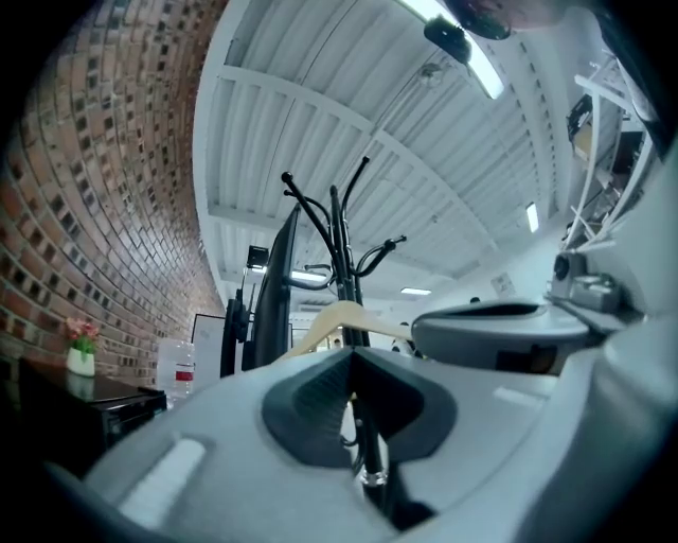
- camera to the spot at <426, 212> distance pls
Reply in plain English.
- The depth of the spot at <426, 212> is 206.8 cm.
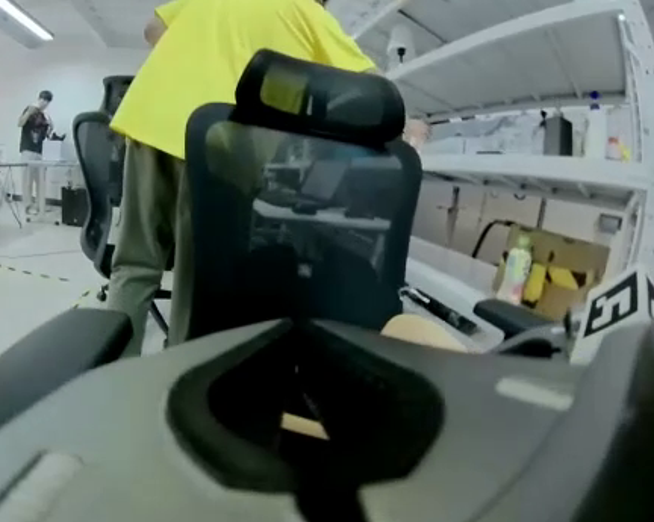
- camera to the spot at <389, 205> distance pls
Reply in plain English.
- The depth of the spot at <389, 205> is 46.9 cm.
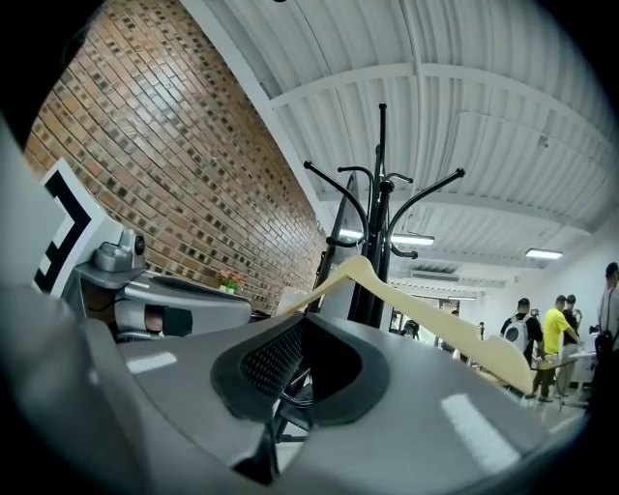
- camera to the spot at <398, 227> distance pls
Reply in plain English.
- The depth of the spot at <398, 227> is 230.3 cm.
